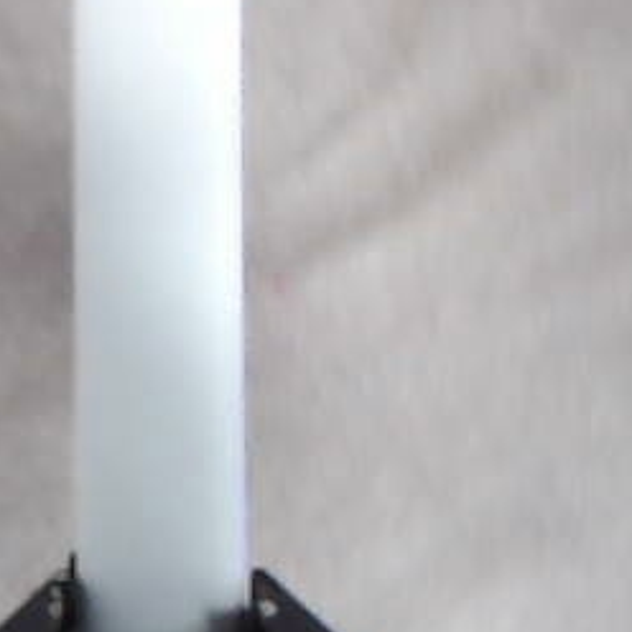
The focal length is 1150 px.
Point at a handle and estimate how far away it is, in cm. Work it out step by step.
Pixel: (156, 197)
Edge pixels: (76, 318), (242, 317)
Apparent size = sqrt((242 - 76)^2 + (318 - 317)^2) = 166 px
Physical size ≈ 1.7 cm
Distance from the camera = focal length * physical size / apparent size = 1150 * 1.7 / 166 = 11.8 cm
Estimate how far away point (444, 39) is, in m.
0.33
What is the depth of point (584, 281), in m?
0.30
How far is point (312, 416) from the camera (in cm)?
30.5
